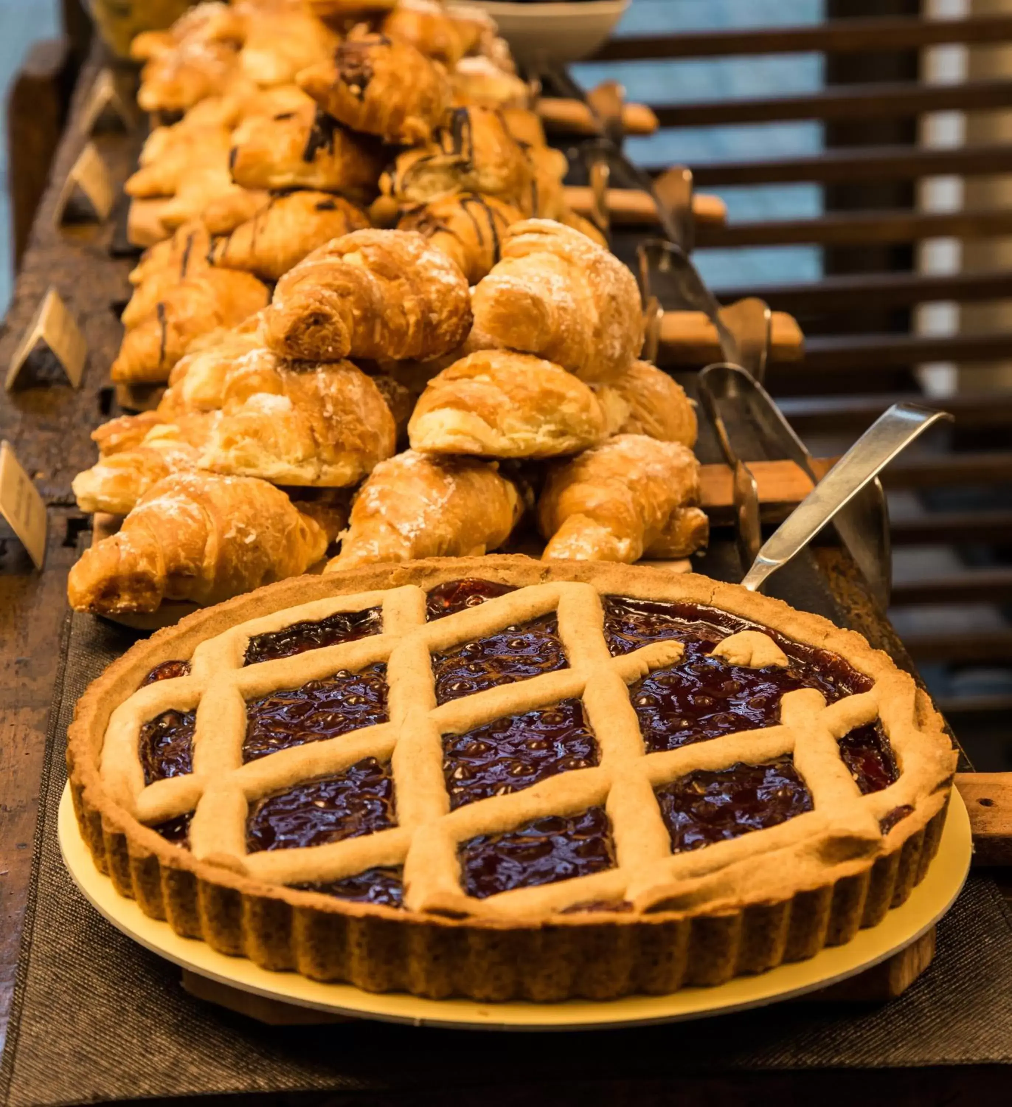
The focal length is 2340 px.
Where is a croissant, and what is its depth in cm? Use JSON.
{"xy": [196, 546], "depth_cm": 93.2}
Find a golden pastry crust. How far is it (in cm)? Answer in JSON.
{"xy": [506, 929], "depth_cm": 71.6}
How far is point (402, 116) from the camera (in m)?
1.183
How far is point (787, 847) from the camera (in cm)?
75.2
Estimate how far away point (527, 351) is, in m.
0.990
